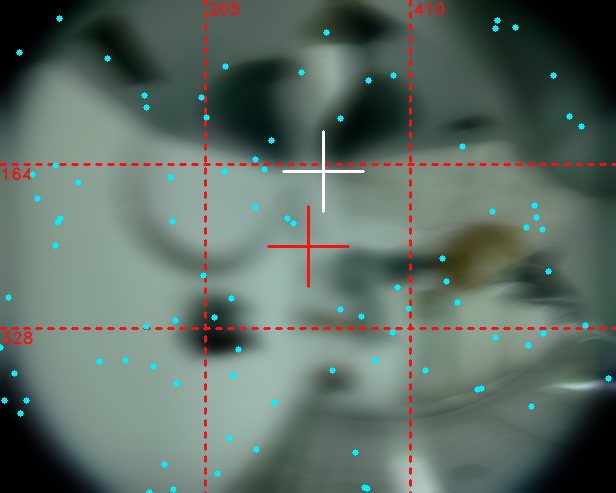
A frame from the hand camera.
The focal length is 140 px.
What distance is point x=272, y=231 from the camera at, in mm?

361 mm

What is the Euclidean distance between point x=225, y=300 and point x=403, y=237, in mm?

1134 mm

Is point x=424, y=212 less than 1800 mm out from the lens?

yep

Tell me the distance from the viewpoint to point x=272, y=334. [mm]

812 mm

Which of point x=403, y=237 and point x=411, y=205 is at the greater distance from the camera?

point x=411, y=205

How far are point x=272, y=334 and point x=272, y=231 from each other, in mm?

758 mm

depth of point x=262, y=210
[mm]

343 mm

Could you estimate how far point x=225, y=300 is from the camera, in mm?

463 mm

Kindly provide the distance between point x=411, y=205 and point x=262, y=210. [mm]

1381 mm

